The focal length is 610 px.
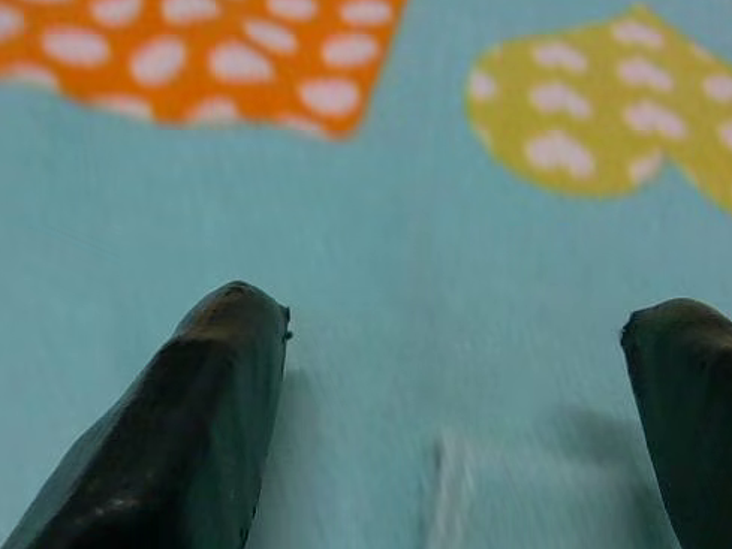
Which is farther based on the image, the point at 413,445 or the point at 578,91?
the point at 578,91

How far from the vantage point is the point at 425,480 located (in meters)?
0.109

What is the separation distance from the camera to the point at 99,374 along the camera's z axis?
12.1 cm

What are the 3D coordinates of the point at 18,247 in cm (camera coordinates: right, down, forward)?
(-7.7, -0.6, 14.1)

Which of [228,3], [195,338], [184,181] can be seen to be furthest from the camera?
[228,3]

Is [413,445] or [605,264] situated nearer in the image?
[413,445]

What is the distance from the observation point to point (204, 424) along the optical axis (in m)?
0.065

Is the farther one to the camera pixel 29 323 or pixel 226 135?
pixel 226 135

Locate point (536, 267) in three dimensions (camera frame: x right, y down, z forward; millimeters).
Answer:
(42, -2, 147)

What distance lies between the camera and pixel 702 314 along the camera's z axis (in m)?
0.086

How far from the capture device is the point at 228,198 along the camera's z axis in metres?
0.155

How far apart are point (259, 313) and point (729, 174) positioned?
0.524 ft

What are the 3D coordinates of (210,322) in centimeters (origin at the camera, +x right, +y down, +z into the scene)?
(-2.0, 0.6, 8.0)

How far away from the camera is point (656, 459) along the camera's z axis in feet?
0.306

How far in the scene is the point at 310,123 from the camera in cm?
17.9

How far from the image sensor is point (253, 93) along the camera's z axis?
0.611 ft

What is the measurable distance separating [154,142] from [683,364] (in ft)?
0.465

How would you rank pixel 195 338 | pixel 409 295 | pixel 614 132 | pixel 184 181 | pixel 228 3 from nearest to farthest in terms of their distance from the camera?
pixel 195 338 → pixel 409 295 → pixel 184 181 → pixel 614 132 → pixel 228 3

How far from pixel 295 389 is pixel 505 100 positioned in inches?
4.86

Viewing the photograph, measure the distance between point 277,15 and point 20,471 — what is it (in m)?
0.171

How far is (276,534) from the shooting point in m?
0.102

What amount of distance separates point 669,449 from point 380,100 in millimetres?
136

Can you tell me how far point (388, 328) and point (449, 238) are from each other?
3.3 cm
